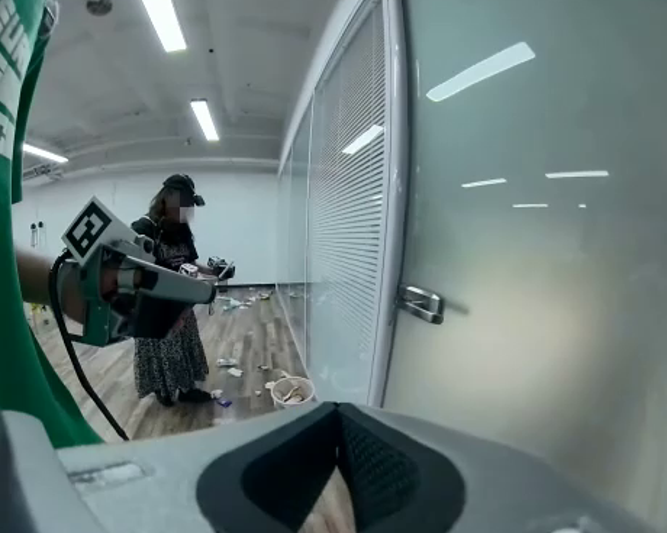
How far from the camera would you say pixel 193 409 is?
1198 mm

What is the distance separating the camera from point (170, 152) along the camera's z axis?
149.35 inches

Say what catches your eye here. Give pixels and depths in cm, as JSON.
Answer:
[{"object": "dark skirt", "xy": [171, 358], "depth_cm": 123.7}]

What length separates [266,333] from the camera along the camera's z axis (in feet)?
8.38

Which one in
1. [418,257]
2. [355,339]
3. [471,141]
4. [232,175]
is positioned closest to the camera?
[471,141]

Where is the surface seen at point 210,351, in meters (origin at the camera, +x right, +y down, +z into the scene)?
(-1.284, 0.857, 2.024)

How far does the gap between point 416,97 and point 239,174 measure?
4.84 m

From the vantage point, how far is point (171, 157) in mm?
3810

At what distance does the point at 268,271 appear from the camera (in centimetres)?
480.1

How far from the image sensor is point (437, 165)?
49.1 centimetres

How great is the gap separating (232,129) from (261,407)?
4.84 metres

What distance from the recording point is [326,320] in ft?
4.09

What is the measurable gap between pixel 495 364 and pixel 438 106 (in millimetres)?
603

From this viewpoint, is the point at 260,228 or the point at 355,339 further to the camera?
the point at 260,228

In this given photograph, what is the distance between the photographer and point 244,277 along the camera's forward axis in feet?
15.35

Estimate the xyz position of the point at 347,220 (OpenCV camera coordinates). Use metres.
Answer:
(0.059, -0.198, 0.947)

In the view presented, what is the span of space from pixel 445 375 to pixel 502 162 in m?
0.47

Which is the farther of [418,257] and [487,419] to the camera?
[418,257]
